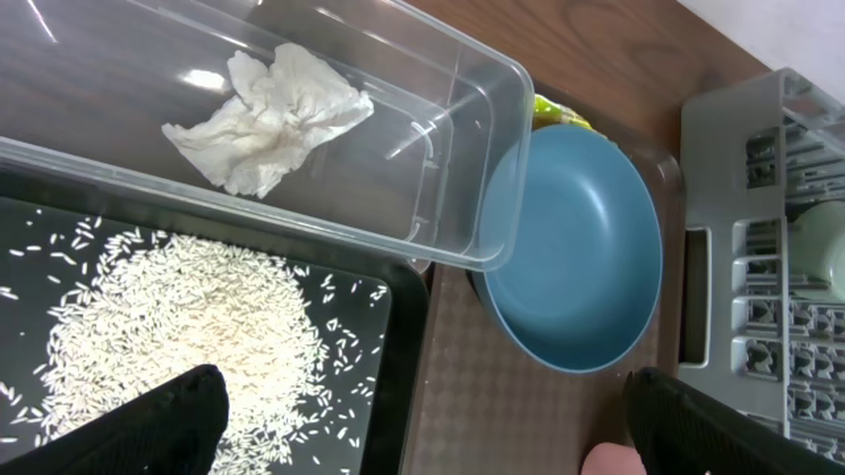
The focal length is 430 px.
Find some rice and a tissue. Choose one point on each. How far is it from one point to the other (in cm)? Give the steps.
Rice: pixel (194, 304), depth ~ 25.9 cm
Tissue: pixel (297, 106), depth ~ 27.2 cm
Difference across the image ~ 13.8 cm
Depth difference = 27.2 - 25.9 = 1.3 cm
Distance = sqrt(difference across the image**2 + depth difference**2) = sqrt(13.8**2 + 1.3**2) = 13.9 cm
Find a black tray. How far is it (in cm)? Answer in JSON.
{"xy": [69, 199], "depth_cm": 23.5}
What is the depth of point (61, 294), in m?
0.231
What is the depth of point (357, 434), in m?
0.300
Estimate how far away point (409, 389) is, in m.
0.305
